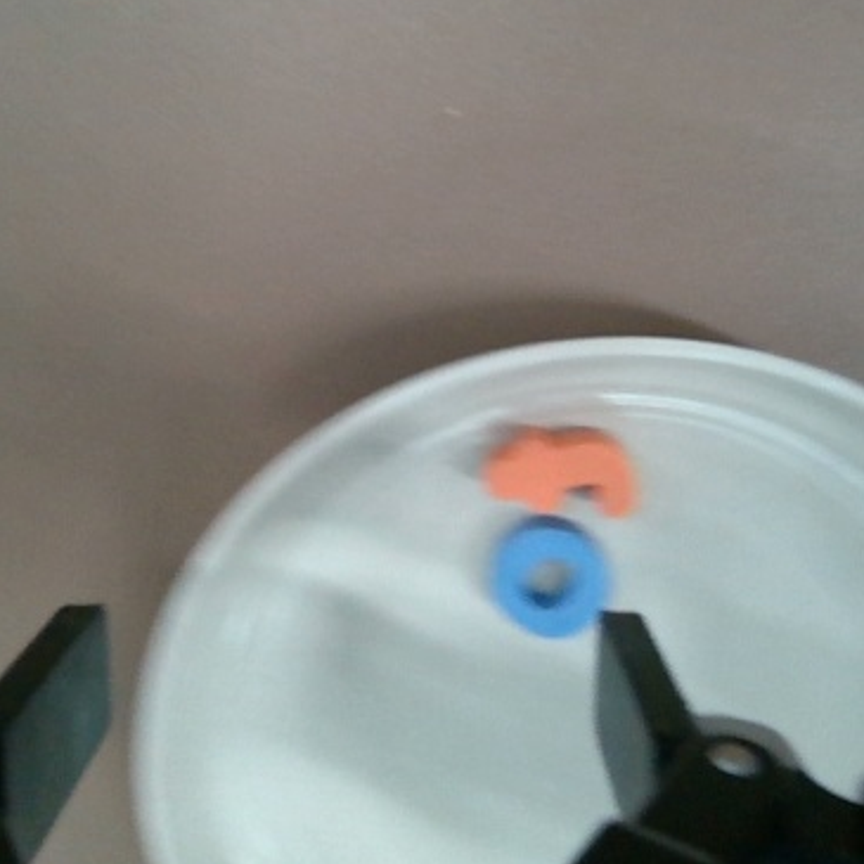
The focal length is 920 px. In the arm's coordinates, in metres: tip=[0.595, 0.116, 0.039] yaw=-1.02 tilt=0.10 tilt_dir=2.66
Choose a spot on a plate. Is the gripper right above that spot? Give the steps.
Plate: at (843, 585)
Going straight down, the gripper lands at: (383, 554)
Error right in the picture ≈ 0.098 m
Error up in the picture ≈ -0.006 m
Picture right, in the arm's axes = (cos(yaw), sin(yaw)) = (cos(-1.02), sin(-1.02)) = (0.523, -0.852)
Picture up, in the arm's axes = (-sin(yaw), cos(yaw)) = (0.852, 0.523)
Move = error right × picture right + error up × picture up = 0.098 × (0.523, -0.852) + (-0.006) × (0.852, 0.523) = (0.046, -0.087) m
Goal = tip + move = (0.595, 0.116) + (0.046, -0.087) = (0.641, 0.029) m
Length of the move = √(0.046² + (-0.087)²) = 0.098 m
Lined up (within 0.02 m)? 0.098 ≥ 0.02, so no
